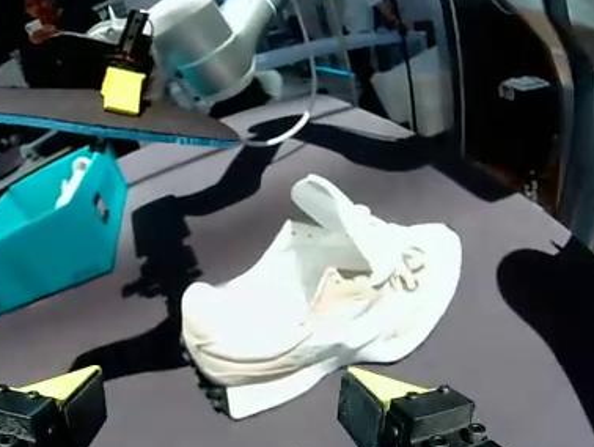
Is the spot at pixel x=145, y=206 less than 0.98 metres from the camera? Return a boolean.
True

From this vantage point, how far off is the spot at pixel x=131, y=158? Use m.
0.939 metres.

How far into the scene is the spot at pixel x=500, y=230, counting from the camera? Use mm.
395 millimetres.

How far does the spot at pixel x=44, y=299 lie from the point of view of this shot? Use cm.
43.3 centimetres.

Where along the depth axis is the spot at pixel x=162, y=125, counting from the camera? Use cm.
17.9 centimetres.

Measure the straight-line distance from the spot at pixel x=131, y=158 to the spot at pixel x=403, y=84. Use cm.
176.0 centimetres.

